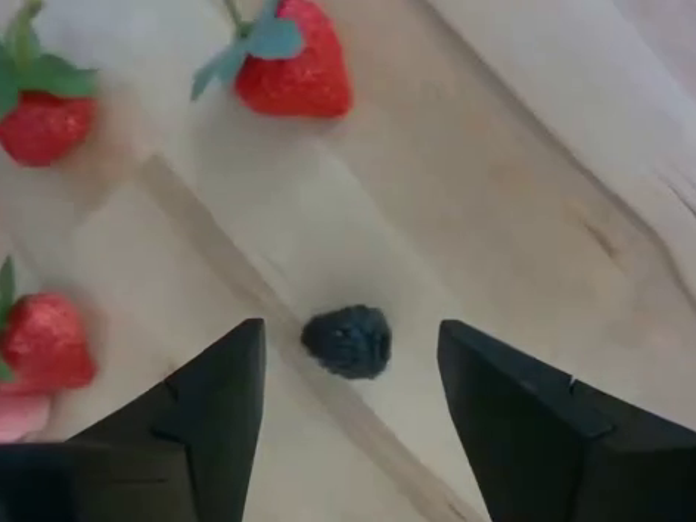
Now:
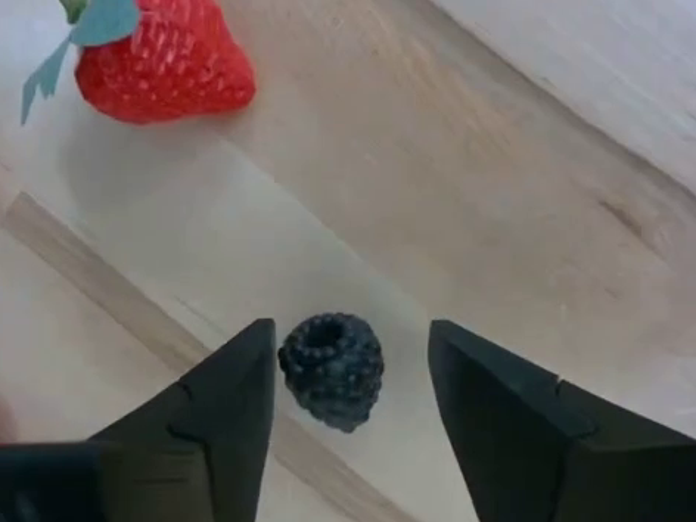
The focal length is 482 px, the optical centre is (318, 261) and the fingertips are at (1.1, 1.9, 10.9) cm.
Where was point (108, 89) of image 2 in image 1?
[259, 87]
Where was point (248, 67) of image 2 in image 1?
[352, 88]
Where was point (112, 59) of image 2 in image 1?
[271, 69]
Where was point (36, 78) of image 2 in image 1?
[212, 68]
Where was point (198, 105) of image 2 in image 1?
[312, 109]
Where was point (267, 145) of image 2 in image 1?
[352, 147]
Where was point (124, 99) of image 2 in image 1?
[267, 96]
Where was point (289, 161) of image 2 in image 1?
[366, 161]
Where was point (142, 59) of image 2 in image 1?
[289, 72]
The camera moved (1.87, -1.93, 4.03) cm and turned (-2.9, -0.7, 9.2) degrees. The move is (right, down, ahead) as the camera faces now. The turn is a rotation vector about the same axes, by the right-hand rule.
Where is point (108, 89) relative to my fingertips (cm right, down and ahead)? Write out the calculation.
In image 1: (259, 87)
Lens distortion: small
Corrected for the turn = (259, 87) rotated by (2.9, 0.7, -9.2) degrees = (234, 71)
Parallax in x = 234 - 108 = 126 px
Pixels from centre = 234 - 318 = -84 px
Depth = (focal length * move right - pixels from centre * move ahead) / parallax = (482 * 1.87 - (-84) * 4.03) / 126 = (901.34 - (-338.52)) / 126 = 1239.86 / 126 = 9.8 cm
Right of the camera = (x - centre x) * depth / focal length = (108 - 318) * 9.8 / 482 = -4.3 cm
Down from the camera = (y - centre y) * depth / focal length = (89 - 261) * 9.8 / 482 = -3.5 cm
From the fingertips = (right, down, depth) - fingertips = (-4.3, -3.5, 9.8) - (1.1, 1.9, 10.9) = (-5.4, -5.4, -1.1) cm
If I closed now, would that point be between the fingertips? no
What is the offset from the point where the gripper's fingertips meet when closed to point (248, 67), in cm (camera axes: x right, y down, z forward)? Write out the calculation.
In image 1: (352, 88)
Lens distortion: small
Corrected for the turn = (352, 88) rotated by (2.9, 0.7, -9.2) degrees = (328, 56)
Parallax in x = 328 - 248 = 80 px
Pixels from centre = 328 - 318 = 10 px
Depth = (focal length * move right - pixels from centre * move ahead) / parallax = (482 * 1.87 - 10 * 4.03) / 80 = (901.34 - 40.3) / 80 = 861.04 / 80 = 10.8 cm
Right of the camera = (x - centre x) * depth / focal length = (248 - 318) * 10.8 / 482 = -1.6 cm
Down from the camera = (y - centre y) * depth / focal length = (67 - 261) * 10.8 / 482 = -4.3 cm
From the fingertips = (right, down, depth) - fingertips = (-1.6, -4.3, 10.8) - (1.1, 1.9, 10.9) = (-2.7, -6.2, -0.1) cm
If I closed now, would that point be between the fingertips? no
